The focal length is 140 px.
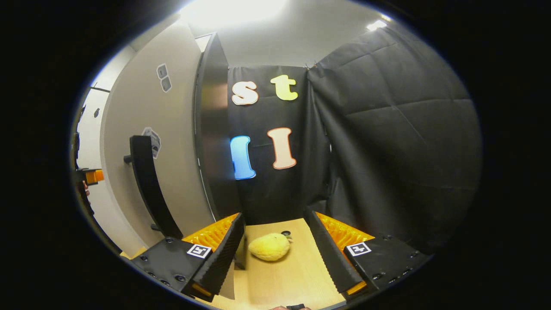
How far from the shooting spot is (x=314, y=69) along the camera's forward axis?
0.85 meters

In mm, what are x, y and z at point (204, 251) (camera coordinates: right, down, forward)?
(-47, 70, 61)

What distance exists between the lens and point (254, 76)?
86.0 centimetres

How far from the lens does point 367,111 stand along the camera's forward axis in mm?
505

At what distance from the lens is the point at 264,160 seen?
87.6 cm

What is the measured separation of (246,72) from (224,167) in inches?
34.03

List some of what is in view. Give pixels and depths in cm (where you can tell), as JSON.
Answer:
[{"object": "wooden floor", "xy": [292, 275]}, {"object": "black cloth wall", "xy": [387, 150], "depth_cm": 44.8}]

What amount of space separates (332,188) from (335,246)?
894mm

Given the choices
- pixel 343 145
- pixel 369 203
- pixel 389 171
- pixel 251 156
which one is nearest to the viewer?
pixel 389 171

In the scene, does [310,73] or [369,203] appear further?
[310,73]

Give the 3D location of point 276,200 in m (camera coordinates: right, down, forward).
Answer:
(0.005, 0.331, 0.896)

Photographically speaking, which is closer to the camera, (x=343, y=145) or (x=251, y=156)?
(x=343, y=145)

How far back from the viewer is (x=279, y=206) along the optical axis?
900 millimetres

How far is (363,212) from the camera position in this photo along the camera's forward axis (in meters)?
0.59

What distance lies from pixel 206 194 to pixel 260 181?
579mm

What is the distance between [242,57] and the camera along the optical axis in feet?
2.80

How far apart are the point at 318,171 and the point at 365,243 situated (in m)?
0.89

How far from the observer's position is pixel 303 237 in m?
0.61
